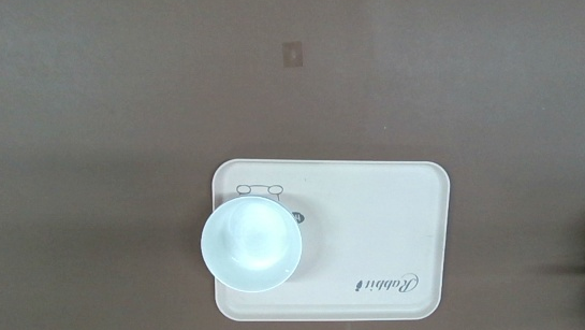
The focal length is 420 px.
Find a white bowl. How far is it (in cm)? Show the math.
Location: (251, 244)
Opposite edges: (201, 244), (301, 244)
Size in pixels = 301 − 201 = 100 px
True size ≈ 11.9 cm
Depth = focal length × true size ÷ size in pixels = 420 × 11.9 ÷ 100 = 50.0 cm
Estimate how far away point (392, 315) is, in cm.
57.8
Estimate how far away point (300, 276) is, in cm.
56.3
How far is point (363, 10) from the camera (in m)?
0.505
